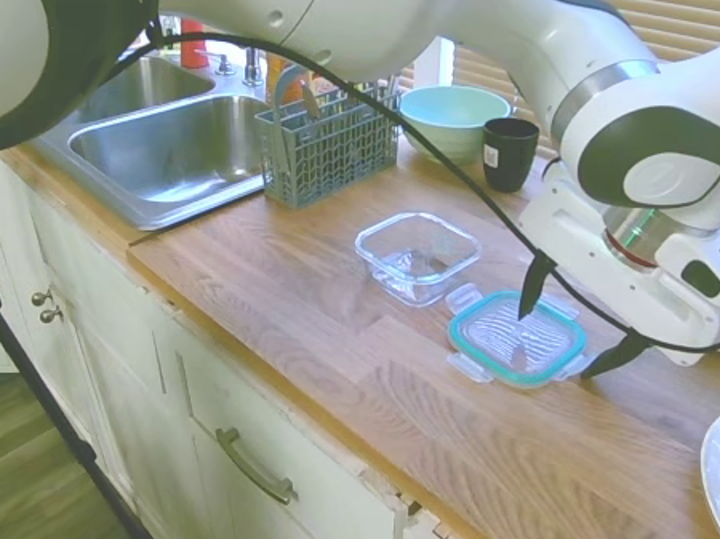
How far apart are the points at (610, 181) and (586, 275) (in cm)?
18.5
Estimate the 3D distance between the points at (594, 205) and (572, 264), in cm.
6.5
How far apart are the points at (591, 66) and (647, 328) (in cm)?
24.8
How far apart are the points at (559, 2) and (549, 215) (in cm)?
19.9
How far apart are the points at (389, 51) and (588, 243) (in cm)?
33.2
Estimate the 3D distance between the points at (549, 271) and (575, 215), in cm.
7.2
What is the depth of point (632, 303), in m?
0.541
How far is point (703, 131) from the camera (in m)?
0.389
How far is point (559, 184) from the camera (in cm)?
56.1
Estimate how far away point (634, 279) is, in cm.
53.4
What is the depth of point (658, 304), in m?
0.524
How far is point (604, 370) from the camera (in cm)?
59.4
